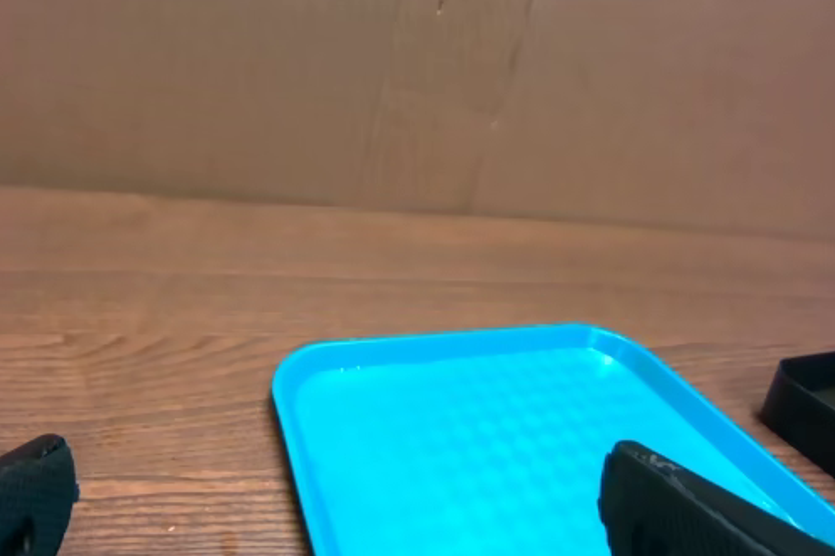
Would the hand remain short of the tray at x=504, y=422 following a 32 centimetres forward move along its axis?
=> no
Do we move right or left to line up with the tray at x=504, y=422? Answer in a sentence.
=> With the gripper as reference, the tray at x=504, y=422 sits to the right.
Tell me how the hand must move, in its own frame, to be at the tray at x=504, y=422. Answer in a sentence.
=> Using the gripper's own axes, the move from the fingertips to the tray at x=504, y=422 is 10.9 centimetres right, 17.1 centimetres down and 20.5 centimetres forward.
